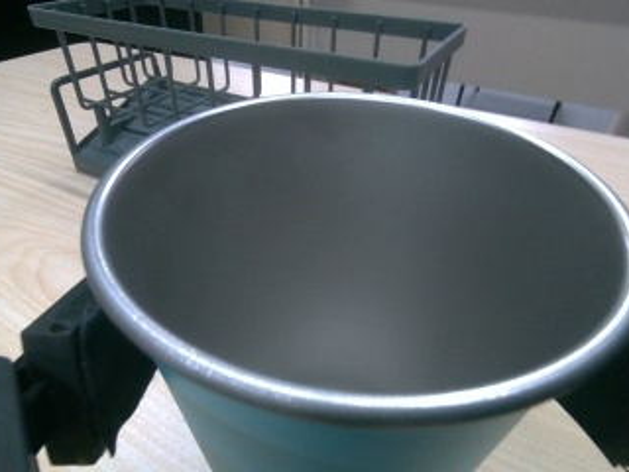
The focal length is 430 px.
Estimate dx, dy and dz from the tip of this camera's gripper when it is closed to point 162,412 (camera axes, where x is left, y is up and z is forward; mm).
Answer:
(62, -60, 46)

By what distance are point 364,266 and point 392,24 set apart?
183 millimetres

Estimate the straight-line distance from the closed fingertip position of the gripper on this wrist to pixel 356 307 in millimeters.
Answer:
15

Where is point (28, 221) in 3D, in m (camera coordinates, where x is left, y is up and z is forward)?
(0.173, 0.009, 0.250)

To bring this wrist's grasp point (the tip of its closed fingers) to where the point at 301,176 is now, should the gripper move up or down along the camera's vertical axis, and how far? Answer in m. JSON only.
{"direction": "up", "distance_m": 0.020}

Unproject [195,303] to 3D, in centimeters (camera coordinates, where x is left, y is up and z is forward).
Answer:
(2.4, -1.4, 8.6)

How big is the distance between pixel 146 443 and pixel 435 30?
0.235 metres

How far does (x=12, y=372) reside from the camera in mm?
57

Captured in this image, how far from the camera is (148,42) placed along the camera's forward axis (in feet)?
0.692

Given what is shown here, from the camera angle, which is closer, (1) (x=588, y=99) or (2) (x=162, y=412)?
(2) (x=162, y=412)

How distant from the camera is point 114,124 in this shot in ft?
0.964

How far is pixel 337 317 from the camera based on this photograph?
118mm

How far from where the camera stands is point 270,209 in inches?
3.78

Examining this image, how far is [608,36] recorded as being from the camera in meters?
1.282

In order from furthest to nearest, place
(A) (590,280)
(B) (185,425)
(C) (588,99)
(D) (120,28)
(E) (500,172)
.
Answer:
1. (C) (588,99)
2. (D) (120,28)
3. (B) (185,425)
4. (E) (500,172)
5. (A) (590,280)

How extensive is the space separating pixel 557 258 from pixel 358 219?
43 mm

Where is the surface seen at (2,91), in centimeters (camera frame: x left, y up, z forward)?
(32.0, 14.8, 42.3)

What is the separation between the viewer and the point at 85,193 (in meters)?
0.276

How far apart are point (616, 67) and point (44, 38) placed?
1.646m

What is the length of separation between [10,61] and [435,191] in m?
0.606

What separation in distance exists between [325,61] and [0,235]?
0.209m

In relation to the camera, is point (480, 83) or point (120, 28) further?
point (480, 83)

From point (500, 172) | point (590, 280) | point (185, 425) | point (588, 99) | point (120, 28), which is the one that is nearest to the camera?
point (590, 280)

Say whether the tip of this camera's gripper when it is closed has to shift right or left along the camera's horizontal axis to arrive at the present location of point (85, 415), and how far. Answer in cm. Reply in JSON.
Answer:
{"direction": "left", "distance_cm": 3.9}

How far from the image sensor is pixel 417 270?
0.102 metres

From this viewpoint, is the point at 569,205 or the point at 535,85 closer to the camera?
the point at 569,205

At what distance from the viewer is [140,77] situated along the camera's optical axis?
1.536 feet
